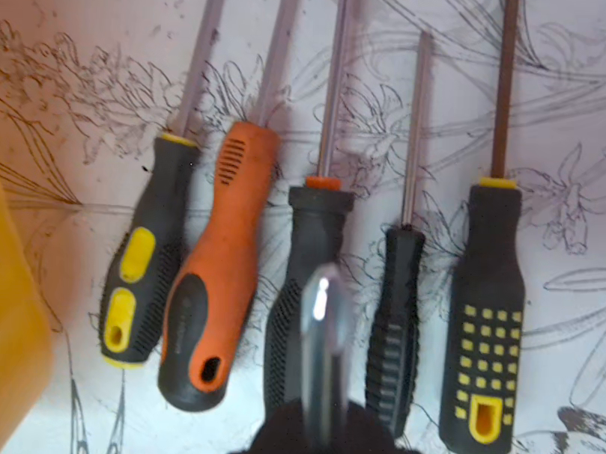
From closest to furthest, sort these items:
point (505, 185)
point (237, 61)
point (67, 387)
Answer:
point (505, 185) < point (237, 61) < point (67, 387)

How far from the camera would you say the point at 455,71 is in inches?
7.52

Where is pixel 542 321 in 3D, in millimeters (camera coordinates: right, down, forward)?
(95, 34, 198)

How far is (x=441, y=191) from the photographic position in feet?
0.646

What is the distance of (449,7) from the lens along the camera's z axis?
189mm

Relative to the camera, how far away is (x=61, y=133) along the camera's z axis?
211mm

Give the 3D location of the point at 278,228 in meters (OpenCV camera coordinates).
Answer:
(-0.010, 0.000, 0.206)

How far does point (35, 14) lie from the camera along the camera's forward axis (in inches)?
8.15

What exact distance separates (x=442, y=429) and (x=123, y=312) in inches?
4.84

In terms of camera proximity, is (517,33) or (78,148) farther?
(78,148)

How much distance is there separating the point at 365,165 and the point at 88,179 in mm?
115

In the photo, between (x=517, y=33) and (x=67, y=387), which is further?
(x=67, y=387)

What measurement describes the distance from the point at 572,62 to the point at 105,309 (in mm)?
196

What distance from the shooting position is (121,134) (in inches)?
8.21

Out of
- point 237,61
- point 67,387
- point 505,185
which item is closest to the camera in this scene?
point 505,185

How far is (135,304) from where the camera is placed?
7.45 inches

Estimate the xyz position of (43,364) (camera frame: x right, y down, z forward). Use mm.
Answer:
(-90, 44, 183)

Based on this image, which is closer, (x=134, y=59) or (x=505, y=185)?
(x=505, y=185)

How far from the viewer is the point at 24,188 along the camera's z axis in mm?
216

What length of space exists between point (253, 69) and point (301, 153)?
37mm

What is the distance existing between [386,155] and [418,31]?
1.82 inches

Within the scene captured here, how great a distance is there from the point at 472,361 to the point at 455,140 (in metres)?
0.077

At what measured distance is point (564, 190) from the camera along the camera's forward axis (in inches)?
7.54
